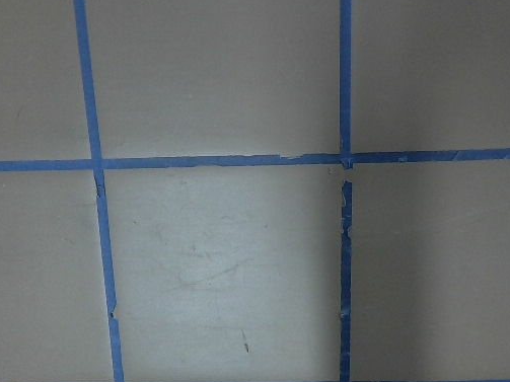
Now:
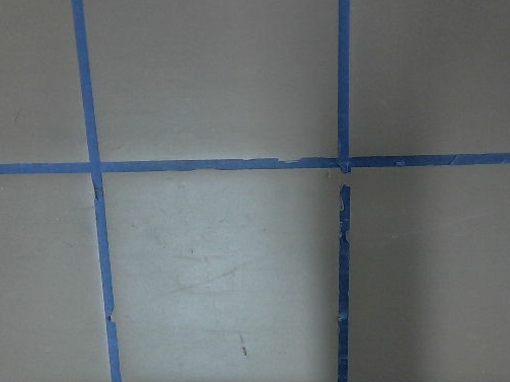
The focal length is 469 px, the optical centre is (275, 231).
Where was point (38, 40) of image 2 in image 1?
[39, 36]
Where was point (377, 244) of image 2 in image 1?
[379, 240]
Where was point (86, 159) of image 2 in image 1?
[88, 156]
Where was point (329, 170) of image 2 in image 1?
[330, 166]
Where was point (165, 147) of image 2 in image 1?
[167, 143]
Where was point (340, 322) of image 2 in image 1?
[342, 319]
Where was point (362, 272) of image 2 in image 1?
[364, 268]
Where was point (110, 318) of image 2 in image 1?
[112, 315]
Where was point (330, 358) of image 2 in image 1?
[332, 354]
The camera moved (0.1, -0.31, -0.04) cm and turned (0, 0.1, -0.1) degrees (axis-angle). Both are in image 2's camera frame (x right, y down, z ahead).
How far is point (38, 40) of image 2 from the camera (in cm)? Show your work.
In image 1: (39, 36)
Lens distortion: small
Without the rotation = (39, 36) rotated by (0, -0.1, 0.1) degrees = (38, 35)
Disparity in y = 35 − 40 = -5 px, too small to triangulate
Estimated depth ≈ 42.8 cm
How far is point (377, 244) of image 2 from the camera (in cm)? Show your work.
In image 1: (379, 240)
Lens distortion: small
Without the rotation = (379, 240) rotated by (0, -0.1, 0.1) degrees = (378, 240)
Disparity in y = 240 − 244 = -4 px, too small to triangulate
Estimated depth ≈ 46.3 cm
